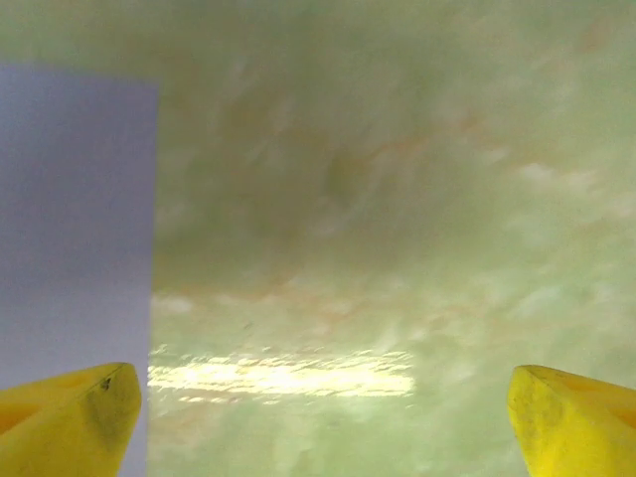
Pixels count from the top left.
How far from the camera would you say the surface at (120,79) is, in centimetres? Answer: 11.9 cm
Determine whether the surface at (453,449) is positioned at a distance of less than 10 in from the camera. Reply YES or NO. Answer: YES
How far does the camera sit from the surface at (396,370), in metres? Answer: 0.158 m
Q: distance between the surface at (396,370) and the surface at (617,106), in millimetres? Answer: 146 mm
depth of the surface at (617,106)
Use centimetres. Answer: 16.5 cm
